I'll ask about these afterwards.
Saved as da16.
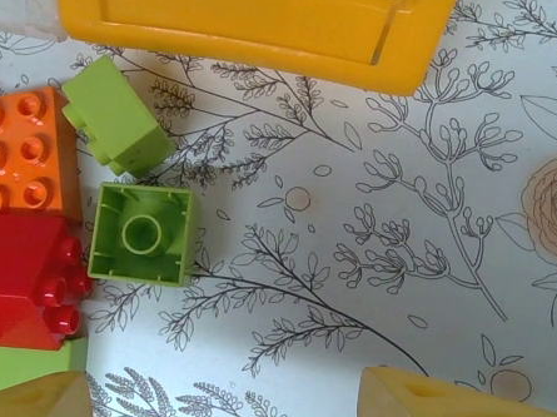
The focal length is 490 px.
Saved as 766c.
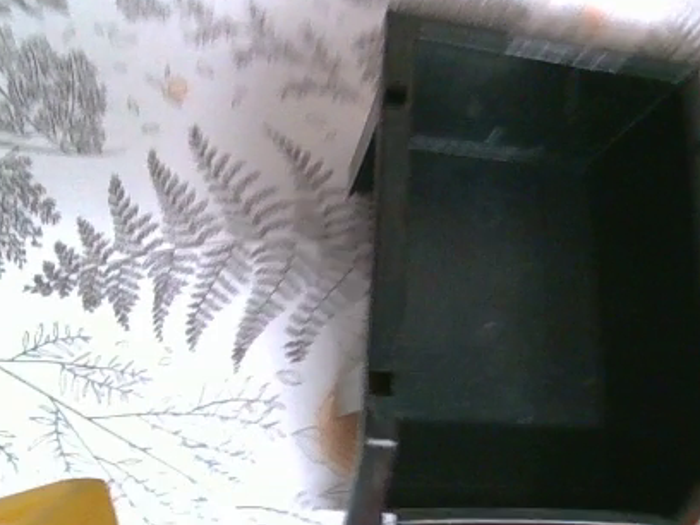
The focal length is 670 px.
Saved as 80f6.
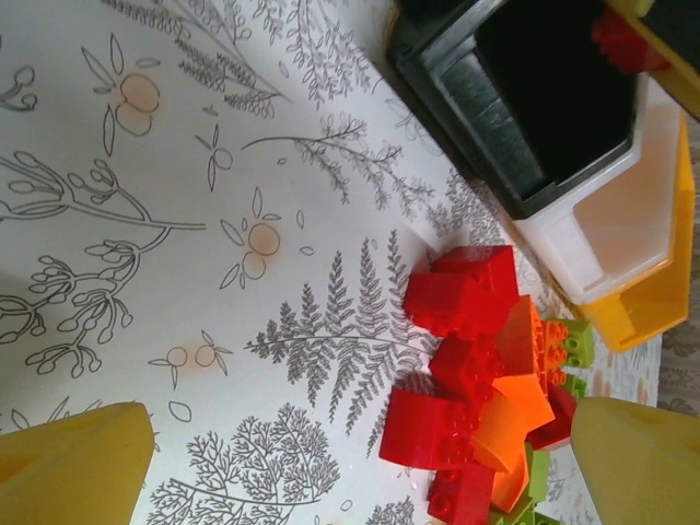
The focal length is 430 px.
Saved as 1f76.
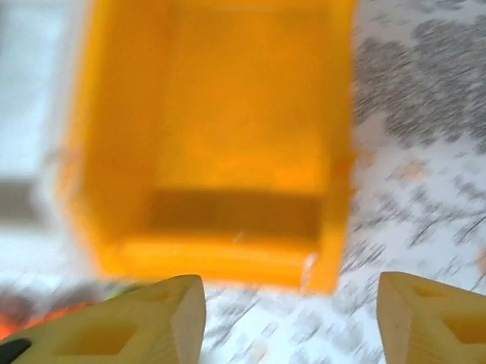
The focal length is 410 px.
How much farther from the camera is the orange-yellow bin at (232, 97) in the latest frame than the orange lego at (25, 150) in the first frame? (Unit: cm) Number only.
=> 8.0
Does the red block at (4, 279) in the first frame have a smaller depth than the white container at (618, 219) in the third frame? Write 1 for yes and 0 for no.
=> 1
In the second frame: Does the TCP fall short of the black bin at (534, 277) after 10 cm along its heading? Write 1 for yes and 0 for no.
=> 1
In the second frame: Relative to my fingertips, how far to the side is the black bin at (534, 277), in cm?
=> right 5.4
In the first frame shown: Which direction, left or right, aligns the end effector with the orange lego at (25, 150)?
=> left
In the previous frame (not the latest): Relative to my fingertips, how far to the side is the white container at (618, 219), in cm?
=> right 19.7
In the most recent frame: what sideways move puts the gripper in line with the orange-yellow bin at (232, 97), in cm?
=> left 3.4
